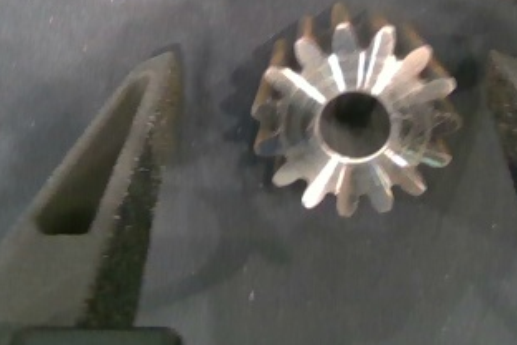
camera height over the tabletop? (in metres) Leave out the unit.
0.127

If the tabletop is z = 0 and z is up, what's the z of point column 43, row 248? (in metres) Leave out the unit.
0.068

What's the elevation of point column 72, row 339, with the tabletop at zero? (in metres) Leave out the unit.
0.082

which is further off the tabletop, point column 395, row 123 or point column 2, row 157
point column 395, row 123

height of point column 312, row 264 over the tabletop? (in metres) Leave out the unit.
0.000

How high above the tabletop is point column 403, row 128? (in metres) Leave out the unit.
0.024

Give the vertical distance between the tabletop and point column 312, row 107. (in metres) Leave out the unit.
0.024

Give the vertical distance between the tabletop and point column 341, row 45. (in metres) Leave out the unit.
0.021

